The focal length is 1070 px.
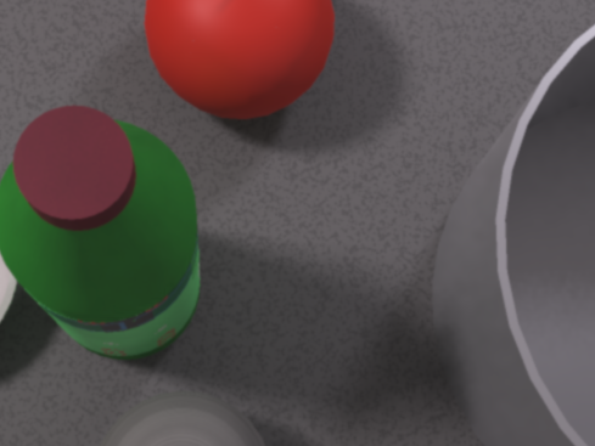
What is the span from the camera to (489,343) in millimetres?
367

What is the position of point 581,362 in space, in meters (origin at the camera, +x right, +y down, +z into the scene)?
(0.118, 0.058, 0.451)

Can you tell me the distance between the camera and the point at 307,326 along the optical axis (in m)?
0.449

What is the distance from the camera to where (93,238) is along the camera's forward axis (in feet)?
0.950

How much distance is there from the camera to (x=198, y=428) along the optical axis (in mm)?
376

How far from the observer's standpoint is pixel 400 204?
464 mm

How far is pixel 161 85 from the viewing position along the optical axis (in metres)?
0.468

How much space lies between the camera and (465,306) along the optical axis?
1.287 feet

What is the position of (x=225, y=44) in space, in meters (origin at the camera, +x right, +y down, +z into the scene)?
(-0.027, -0.067, 0.405)

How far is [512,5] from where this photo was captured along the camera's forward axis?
0.491 m

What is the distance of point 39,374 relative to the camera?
435 mm
